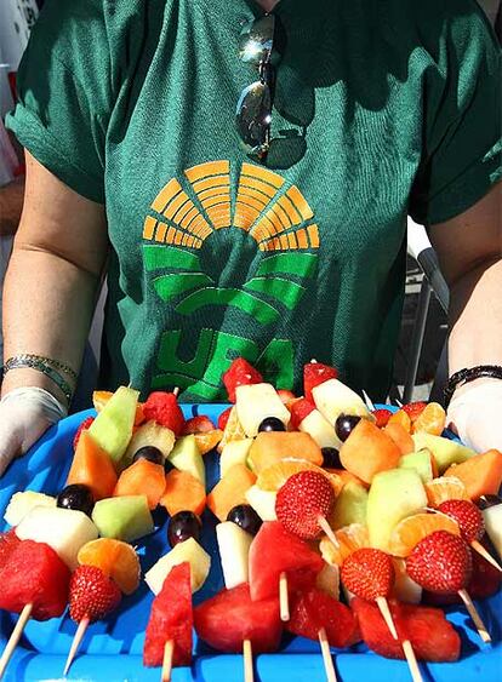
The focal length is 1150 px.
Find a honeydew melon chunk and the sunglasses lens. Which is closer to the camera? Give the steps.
Honeydew melon chunk: at (392, 503), depth ≈ 79.1 cm
Sunglasses lens: at (255, 116), depth ≈ 87.3 cm
Comparison: 79.1 < 87.3
Answer: honeydew melon chunk
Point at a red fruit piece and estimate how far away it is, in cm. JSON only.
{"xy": [409, 628], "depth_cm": 72.9}
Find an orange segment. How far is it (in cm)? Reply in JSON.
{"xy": [418, 531], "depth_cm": 76.9}
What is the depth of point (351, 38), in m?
0.88
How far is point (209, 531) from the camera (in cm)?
84.2
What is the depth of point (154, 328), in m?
0.93
